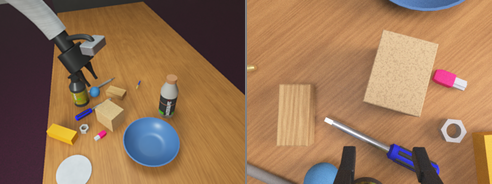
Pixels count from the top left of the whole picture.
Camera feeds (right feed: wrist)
- How far from the box at 400,73 is the nut at 458,132?
- 10.9 cm
- distance from camera to the box at 400,73?
- 18.3 cm
- Distance of the nut at 458,132 from camera < 50 cm?
- yep
- So how far away from us is the ball at 321,174 in this picture?
- 20.0 cm
